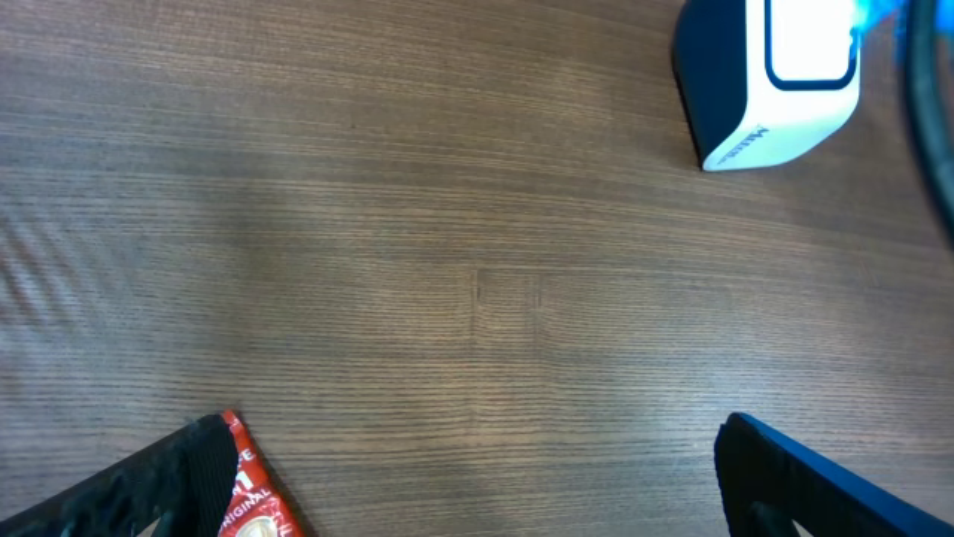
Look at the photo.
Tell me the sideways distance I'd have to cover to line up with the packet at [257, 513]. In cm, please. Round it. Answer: Compared with the fingertips, the packet at [257, 513] sits off to the side by 9 centimeters left.
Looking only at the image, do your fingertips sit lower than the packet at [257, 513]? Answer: No.
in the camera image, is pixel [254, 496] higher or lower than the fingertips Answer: In the camera image, pixel [254, 496] appears lower than the fingertips.
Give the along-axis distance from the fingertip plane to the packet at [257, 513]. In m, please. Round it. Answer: In the gripper's forward direction, the gap from the tips to the packet at [257, 513] measures 0.07 meters.
